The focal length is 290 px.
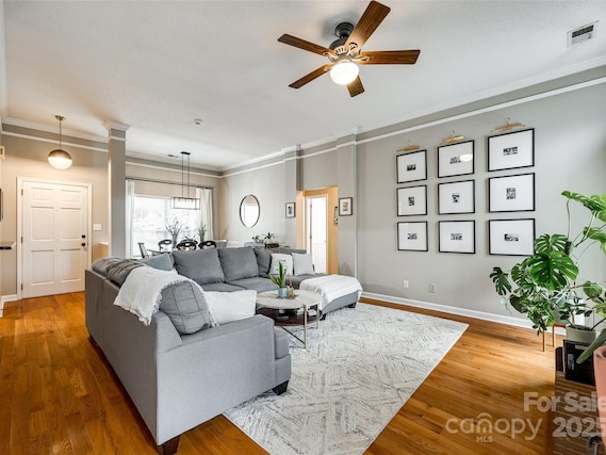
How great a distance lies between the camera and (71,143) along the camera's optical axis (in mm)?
5200

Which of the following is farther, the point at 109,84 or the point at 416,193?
the point at 416,193

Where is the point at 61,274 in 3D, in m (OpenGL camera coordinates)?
(-4.33, -0.84, -5.05)

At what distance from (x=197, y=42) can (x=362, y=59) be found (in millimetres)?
1528

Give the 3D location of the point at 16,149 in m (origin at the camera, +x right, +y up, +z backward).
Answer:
(-4.75, 1.29, -4.65)

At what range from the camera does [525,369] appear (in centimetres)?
261

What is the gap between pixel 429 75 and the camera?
3.39 meters

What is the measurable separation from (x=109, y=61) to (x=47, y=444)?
331cm

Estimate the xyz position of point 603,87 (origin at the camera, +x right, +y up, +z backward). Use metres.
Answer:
(3.15, 1.47, -3.17)

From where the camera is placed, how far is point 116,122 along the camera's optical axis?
4.66m

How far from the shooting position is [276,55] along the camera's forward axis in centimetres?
291

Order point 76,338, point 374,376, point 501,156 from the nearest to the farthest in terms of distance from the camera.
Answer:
1. point 374,376
2. point 76,338
3. point 501,156

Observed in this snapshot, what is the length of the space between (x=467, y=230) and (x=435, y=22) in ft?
8.52

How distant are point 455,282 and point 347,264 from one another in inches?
68.0

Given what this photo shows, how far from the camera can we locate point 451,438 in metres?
1.76

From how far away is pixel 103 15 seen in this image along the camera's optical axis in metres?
2.32

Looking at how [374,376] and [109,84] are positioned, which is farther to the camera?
[109,84]

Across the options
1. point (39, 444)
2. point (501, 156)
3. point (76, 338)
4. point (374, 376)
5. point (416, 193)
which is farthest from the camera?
point (416, 193)

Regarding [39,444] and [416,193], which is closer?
[39,444]

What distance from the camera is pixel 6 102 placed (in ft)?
12.9

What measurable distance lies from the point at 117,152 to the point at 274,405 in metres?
4.72

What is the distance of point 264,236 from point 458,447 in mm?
5745

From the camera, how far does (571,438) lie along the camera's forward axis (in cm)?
151
